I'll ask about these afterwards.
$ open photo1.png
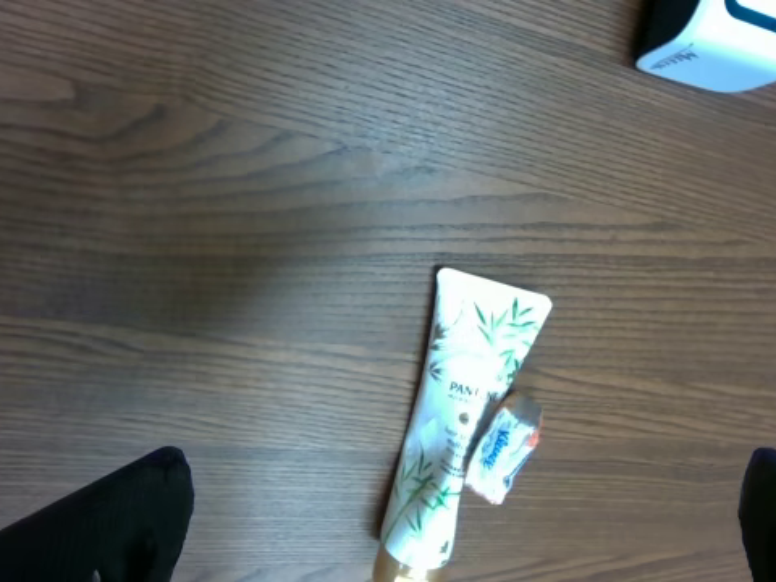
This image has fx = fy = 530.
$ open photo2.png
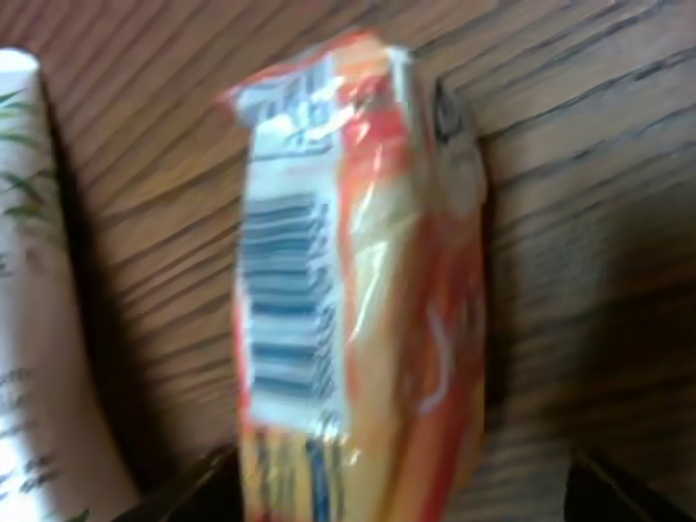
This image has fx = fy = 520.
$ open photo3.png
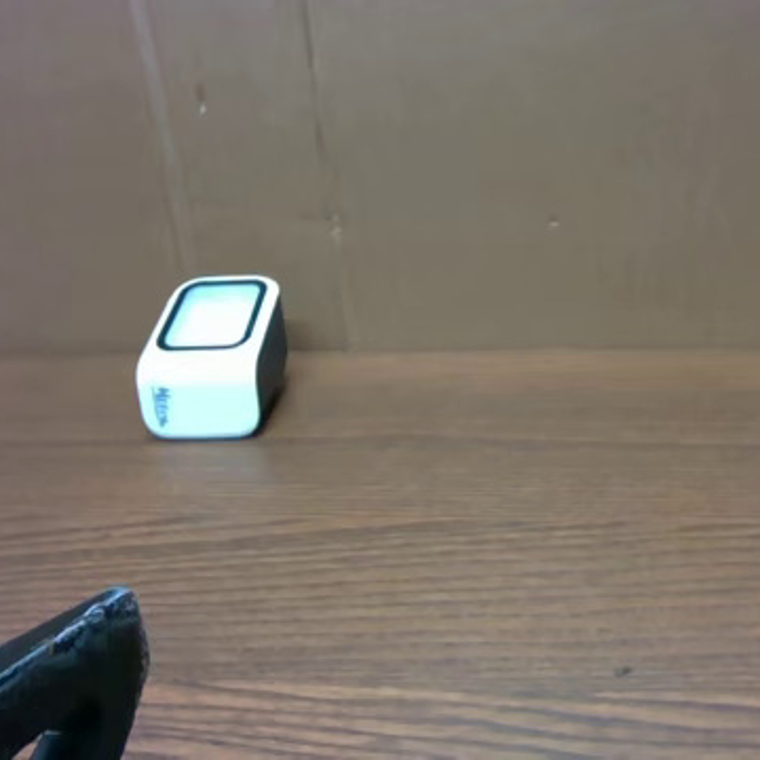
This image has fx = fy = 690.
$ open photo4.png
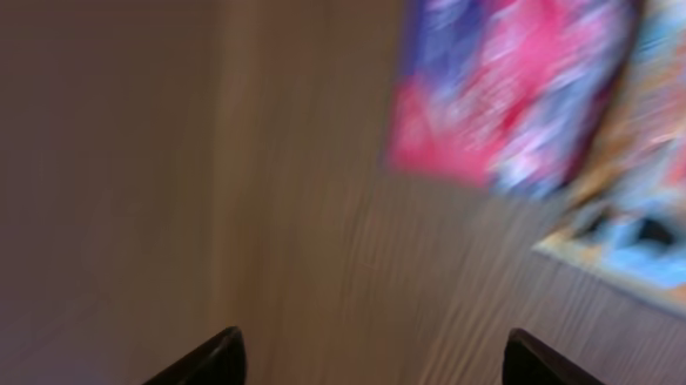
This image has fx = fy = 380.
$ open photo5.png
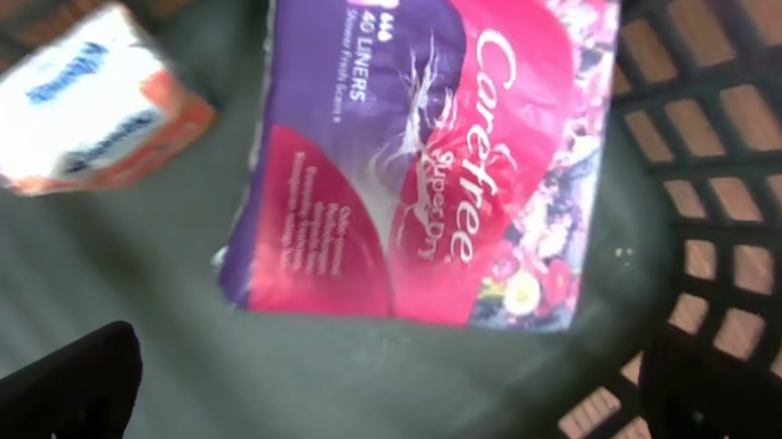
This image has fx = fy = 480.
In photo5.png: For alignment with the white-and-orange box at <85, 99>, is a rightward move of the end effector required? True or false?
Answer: False
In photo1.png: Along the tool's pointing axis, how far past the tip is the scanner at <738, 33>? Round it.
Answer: 25 cm in the pointing direction.
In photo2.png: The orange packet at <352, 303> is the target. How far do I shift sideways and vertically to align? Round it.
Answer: Jog 1 cm to the left and 4 cm up.
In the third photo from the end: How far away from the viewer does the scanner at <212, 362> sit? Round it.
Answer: It's 50 cm away.
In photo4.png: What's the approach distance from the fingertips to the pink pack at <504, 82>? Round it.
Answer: 16 cm forward.
